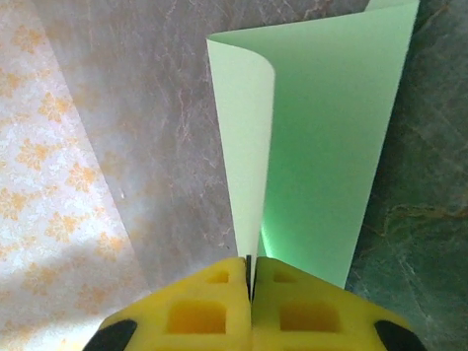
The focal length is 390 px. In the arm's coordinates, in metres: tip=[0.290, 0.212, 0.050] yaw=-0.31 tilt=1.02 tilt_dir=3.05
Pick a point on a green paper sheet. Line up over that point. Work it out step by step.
Green paper sheet: pixel (304, 136)
Spot straight below the gripper: (349, 225)
Error right in the image ~ -0.016 m
Error up in the image ~ 0.021 m
Image right, in the arm's axes = (cos(yaw), sin(yaw)) = (cos(-0.31), sin(-0.31)) = (0.952, -0.305)
Image up, in the arm's axes = (-sin(yaw), cos(yaw)) = (0.305, 0.952)
Move = error right * image right + error up * image up = -0.016 * (0.952, -0.305) + 0.021 * (0.305, 0.952) = (-0.009, 0.025) m
New position = tip + move = (0.290, 0.212) + (-0.009, 0.025) = (0.281, 0.237) m
Length of the move = sqrt((-0.009)**2 + 0.025**2) = 0.027 m
Lined up already (within 0.02 m)? 0.027 >= 0.02, so no
